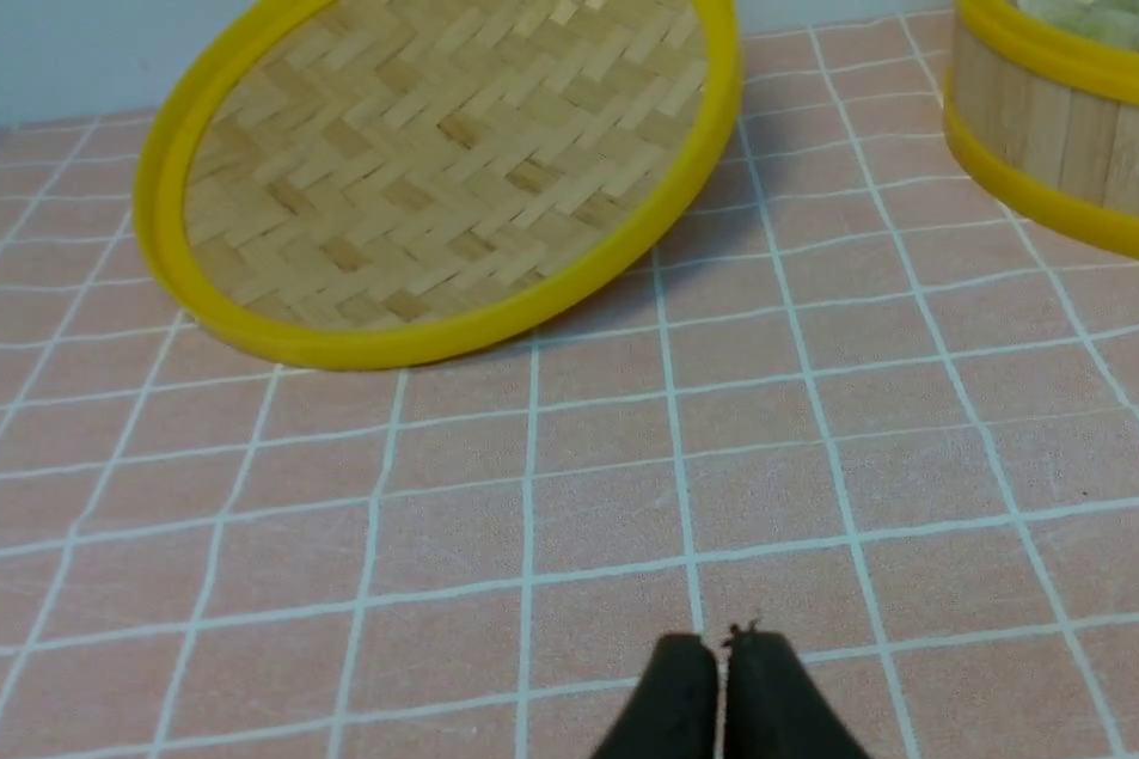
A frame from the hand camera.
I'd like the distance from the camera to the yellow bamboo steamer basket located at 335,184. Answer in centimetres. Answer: Approximately 45.7 centimetres.
